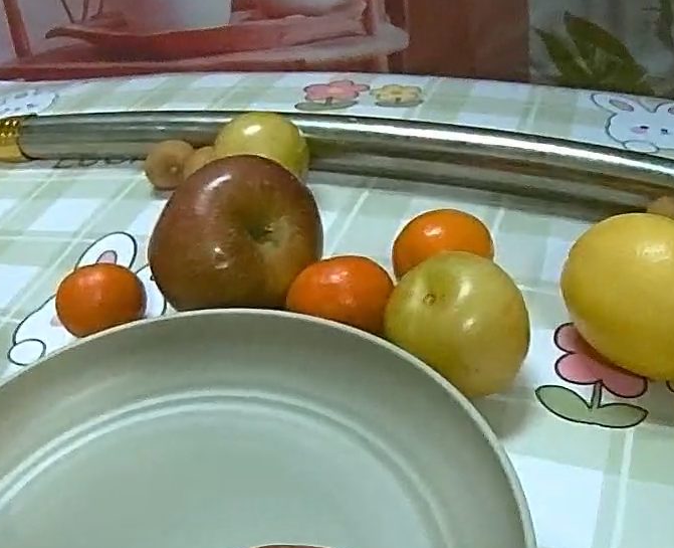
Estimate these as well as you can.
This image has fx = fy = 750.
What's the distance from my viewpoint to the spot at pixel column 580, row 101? 0.456 m
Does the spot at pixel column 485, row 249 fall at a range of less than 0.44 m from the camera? yes
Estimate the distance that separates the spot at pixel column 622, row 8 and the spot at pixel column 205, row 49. 0.403 m
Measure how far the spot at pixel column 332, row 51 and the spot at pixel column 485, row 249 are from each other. 0.487 m
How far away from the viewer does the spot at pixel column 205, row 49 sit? 0.746 m
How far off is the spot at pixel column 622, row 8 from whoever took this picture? 0.617 m
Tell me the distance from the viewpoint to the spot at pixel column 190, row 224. 0.268 m
